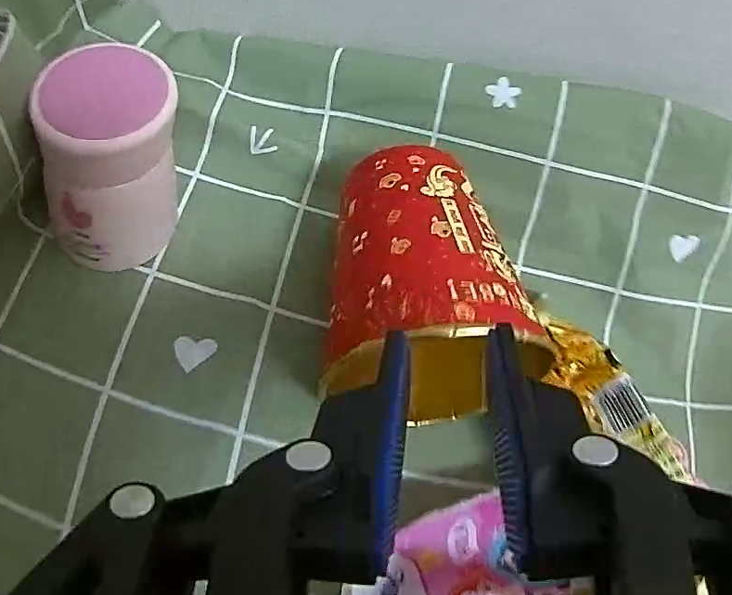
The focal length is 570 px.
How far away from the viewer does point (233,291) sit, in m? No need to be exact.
Estimated at 0.21m.
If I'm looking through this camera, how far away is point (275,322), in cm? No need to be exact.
Roughly 21cm from the viewpoint.
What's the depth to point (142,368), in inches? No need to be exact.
Somewhere near 7in.
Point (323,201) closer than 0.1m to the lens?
no
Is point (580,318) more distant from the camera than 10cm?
yes
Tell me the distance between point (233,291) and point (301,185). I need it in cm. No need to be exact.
Estimated: 6cm.
